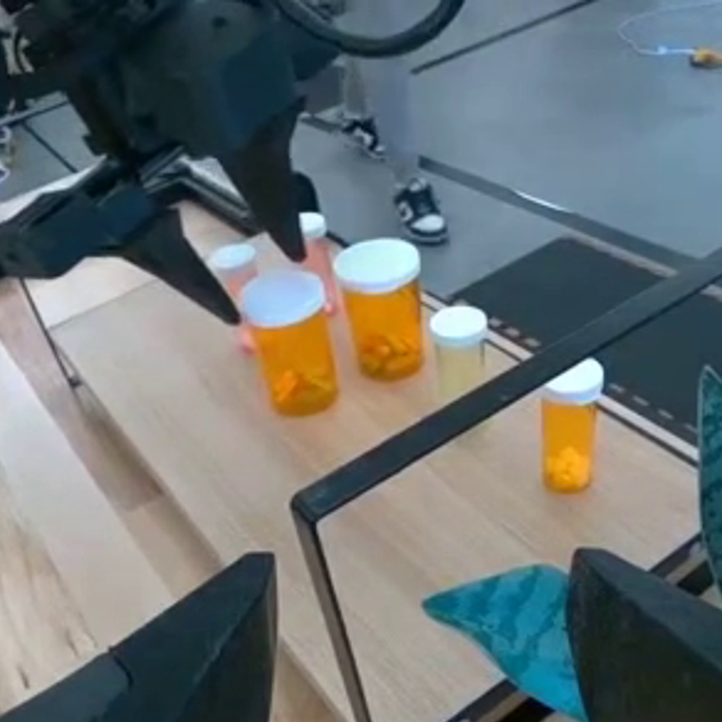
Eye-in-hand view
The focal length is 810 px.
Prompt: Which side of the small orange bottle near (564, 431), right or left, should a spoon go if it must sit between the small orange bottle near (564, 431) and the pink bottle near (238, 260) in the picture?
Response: left

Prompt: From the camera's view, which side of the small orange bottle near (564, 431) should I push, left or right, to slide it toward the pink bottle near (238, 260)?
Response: right

